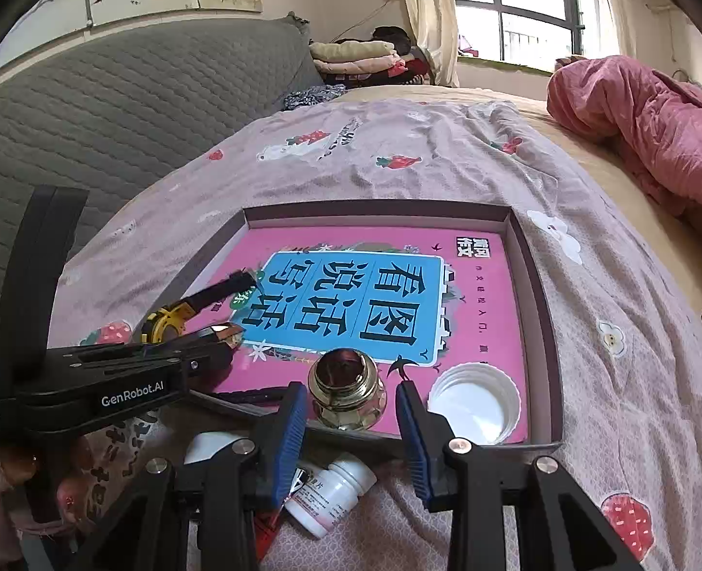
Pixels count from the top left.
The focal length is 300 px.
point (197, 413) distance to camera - 17.7 cm.
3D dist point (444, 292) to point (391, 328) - 5.4 cm.
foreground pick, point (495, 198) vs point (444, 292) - Point (444, 292).
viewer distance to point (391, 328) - 20.2 cm.
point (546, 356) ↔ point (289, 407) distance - 14.3 cm.
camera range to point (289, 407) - 9.0 cm.
